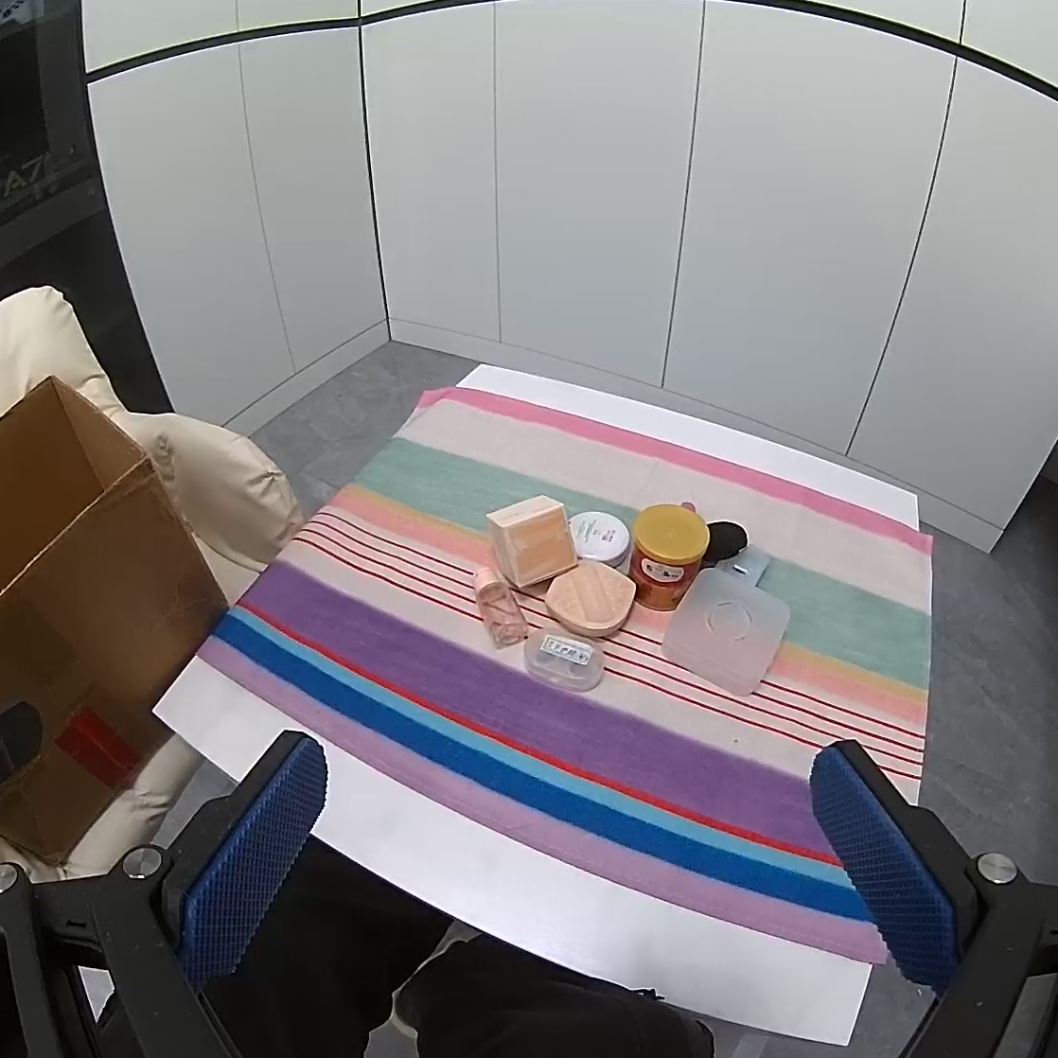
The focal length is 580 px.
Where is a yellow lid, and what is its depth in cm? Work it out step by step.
Position in the image: (669, 534)
Edge pixels: (635, 522), (707, 545)
Apparent span = sqrt((707 - 635)^2 + (545 - 522)^2) = 76 px
True span: about 5.6 cm
Depth = focal length * true span / apparent span = 580 * 5.6 / 76 = 42.7 cm
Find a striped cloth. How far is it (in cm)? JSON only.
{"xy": [669, 785], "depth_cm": 35.8}
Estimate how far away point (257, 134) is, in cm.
92.2
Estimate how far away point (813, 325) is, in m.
1.06
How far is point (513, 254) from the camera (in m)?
1.29
